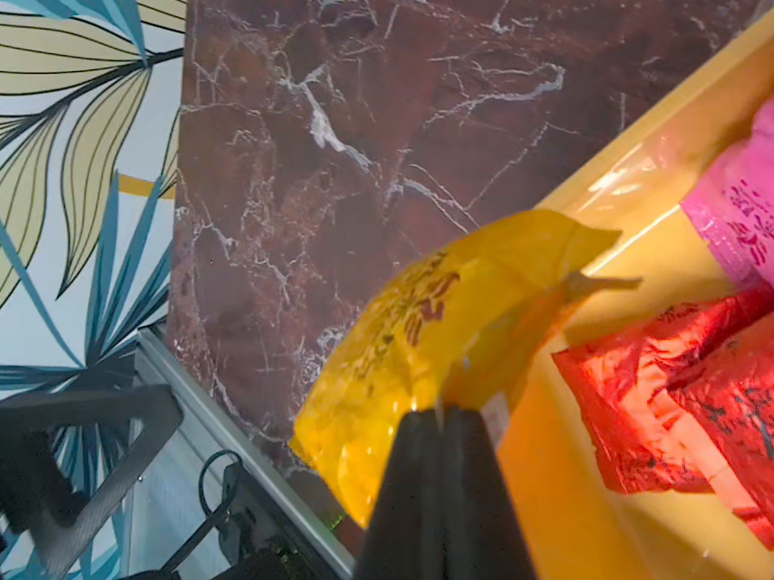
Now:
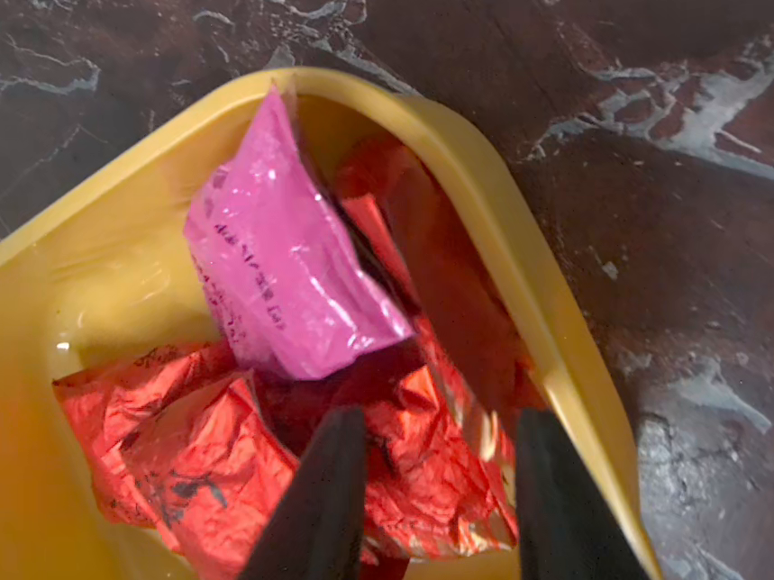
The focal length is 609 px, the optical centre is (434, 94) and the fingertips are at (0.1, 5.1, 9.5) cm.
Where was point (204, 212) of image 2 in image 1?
out of view
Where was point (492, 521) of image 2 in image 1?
out of view
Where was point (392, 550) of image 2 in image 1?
out of view
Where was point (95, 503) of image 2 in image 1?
[603, 479]
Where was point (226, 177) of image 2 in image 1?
out of view
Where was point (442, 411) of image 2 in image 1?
out of view
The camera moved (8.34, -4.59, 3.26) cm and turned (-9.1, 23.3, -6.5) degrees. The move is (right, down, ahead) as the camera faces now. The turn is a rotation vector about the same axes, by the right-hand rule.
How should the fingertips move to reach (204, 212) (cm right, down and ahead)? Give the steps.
Match in image 1: out of view, so can't triangulate
Estimated depth ≈ 14.6 cm
Right of the camera ≈ -5.5 cm
Down from the camera ≈ 2.6 cm
From the fingertips = (right, down, depth) - fingertips = (-5.5, 2.6, 14.6) - (0.1, 5.1, 9.5) = (-5.6, -2.5, 5.1) cm
If I closed now, would that point be between the fingertips? no
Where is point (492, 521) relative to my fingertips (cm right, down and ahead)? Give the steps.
Match in image 1: out of view, so can't triangulate
Estimated depth ≈ 16.6 cm
Right of the camera ≈ 1.6 cm
Down from the camera ≈ 10.9 cm
From the fingertips = (right, down, depth) - fingertips = (1.6, 10.9, 16.6) - (0.1, 5.1, 9.5) = (1.5, 5.8, 7.1) cm
If I closed now, would that point be between the fingertips? no
